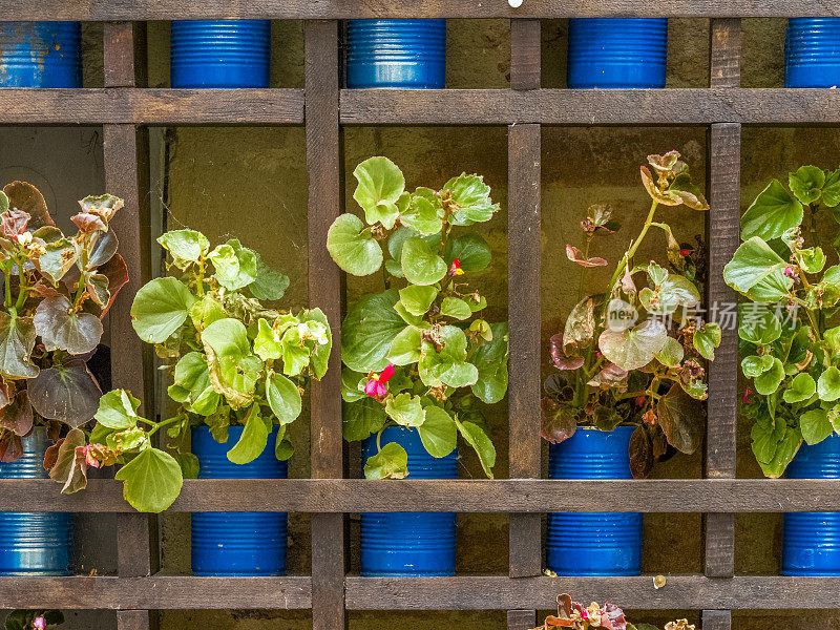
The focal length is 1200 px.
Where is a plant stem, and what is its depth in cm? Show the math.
Pixel: (632, 248)
Opposite edges: (607, 294), (657, 202)
Span in pixels = sqrt((657 - 607)^2 + (294 - 202)^2) = 105 px
Actual span: about 11.4 cm
Depth = focal length * actual span / span in pixels = 1200 * 11.4 / 105 = 130.3 cm
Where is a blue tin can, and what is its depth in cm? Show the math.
Pixel: (237, 528)
Opposite edges: (228, 428), (244, 575)
Span in pixels = sqrt((244 - 228)^2 + (575 - 428)^2) = 148 px
Actual span: about 16.7 cm
Depth = focal length * actual span / span in pixels = 1200 * 16.7 / 148 = 135.4 cm
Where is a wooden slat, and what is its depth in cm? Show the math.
Pixel: (524, 297)
Opposite edges: (516, 625), (524, 20)
Span in pixels = sqrt((524 - 516)^2 + (625 - 20)^2) = 605 px
Actual span: about 67.1 cm
Depth = focal length * actual span / span in pixels = 1200 * 67.1 / 605 = 133.1 cm
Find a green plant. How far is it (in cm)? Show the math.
Pixel: (633, 350)
Opposite edges: (633, 473), (671, 151)
Span in pixels = sqrt((671 - 633)^2 + (473 - 151)^2) = 324 px
Actual span: about 35.8 cm
Depth = focal length * actual span / span in pixels = 1200 * 35.8 / 324 = 132.6 cm
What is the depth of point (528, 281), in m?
1.33
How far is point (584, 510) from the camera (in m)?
1.33
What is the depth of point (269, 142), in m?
1.51
